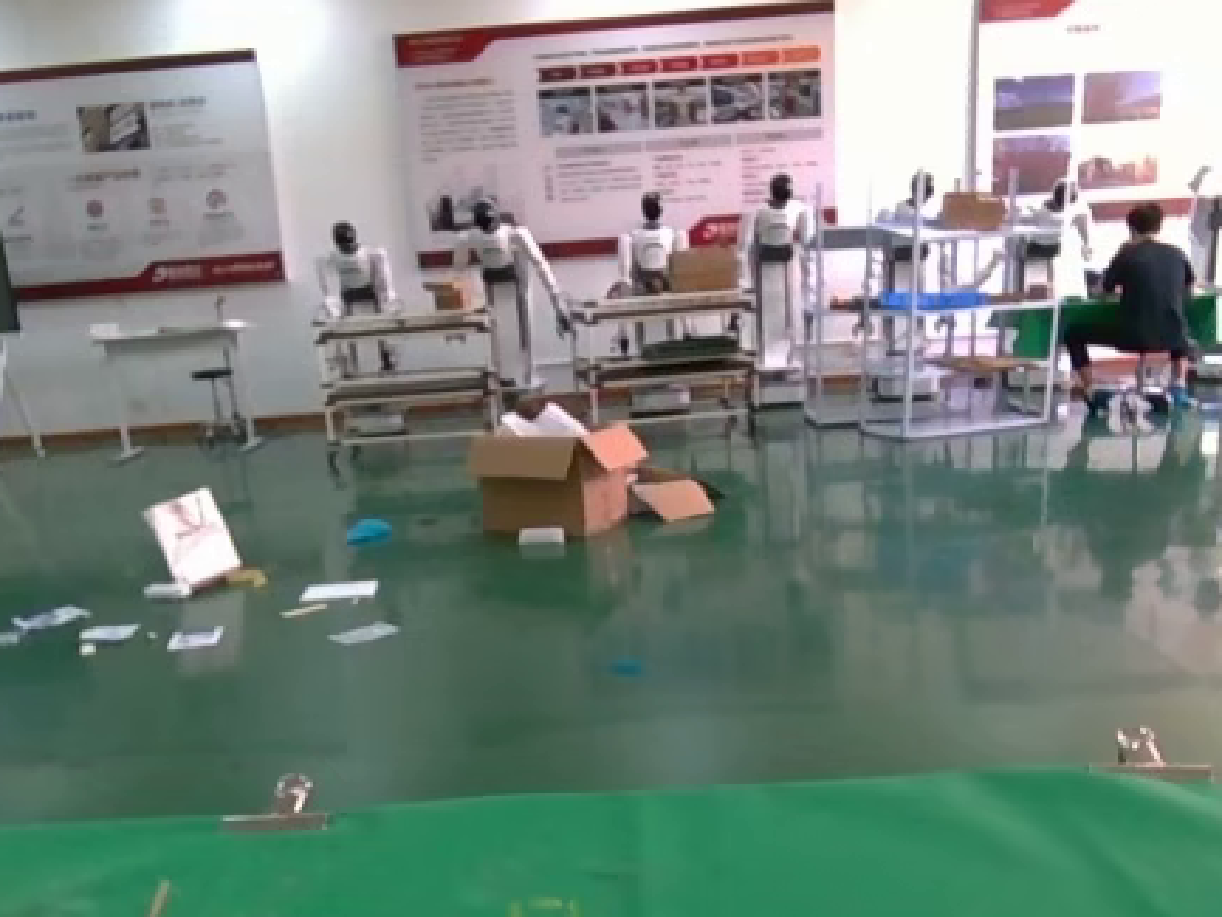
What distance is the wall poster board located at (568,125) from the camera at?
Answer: 632.8 cm
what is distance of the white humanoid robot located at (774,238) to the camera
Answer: 648.0 cm
